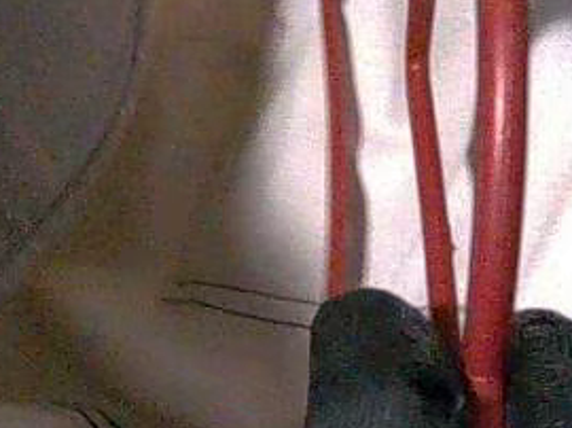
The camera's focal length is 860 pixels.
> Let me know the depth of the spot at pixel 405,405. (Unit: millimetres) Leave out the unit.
68
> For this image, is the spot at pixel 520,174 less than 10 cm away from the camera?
Yes
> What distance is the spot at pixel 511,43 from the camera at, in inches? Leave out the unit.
3.0
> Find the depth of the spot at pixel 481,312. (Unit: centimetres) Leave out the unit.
8.1
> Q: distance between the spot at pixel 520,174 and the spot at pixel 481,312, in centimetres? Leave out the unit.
1.4
